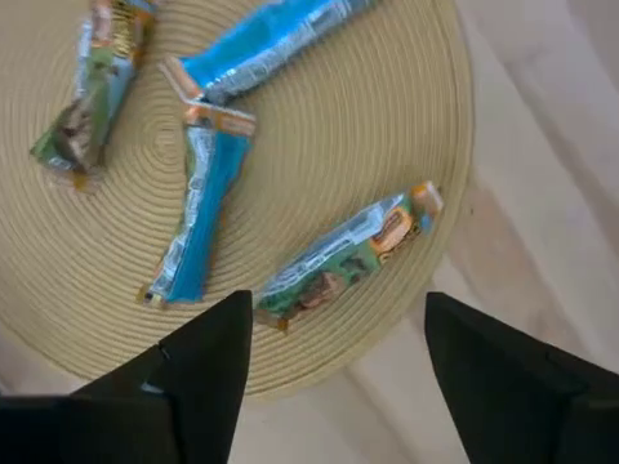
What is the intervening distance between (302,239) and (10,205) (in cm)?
19.6

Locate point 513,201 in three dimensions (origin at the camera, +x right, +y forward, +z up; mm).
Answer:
(126, 260, 19)

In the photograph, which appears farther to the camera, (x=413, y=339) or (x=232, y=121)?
(x=413, y=339)

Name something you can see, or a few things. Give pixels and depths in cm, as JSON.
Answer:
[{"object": "orange-and-blue granola bar", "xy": [346, 253], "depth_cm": 24.6}]

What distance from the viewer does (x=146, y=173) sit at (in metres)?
0.26

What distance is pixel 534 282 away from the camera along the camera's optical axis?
10.55 inches

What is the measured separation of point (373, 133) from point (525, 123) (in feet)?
0.30

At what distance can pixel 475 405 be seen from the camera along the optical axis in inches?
3.23

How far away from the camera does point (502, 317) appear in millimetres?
273

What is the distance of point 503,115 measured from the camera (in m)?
0.25

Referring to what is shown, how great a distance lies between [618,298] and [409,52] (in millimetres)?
204

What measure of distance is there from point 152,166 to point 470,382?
0.23 metres

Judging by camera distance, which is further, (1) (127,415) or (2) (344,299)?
(2) (344,299)

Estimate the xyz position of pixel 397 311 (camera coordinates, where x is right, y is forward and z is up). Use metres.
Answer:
(0.058, 0.274, -0.052)

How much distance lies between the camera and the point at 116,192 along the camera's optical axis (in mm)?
267

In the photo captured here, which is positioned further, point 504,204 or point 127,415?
point 504,204

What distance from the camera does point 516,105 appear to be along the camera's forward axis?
0.821 feet

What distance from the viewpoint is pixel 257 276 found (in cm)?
27.3
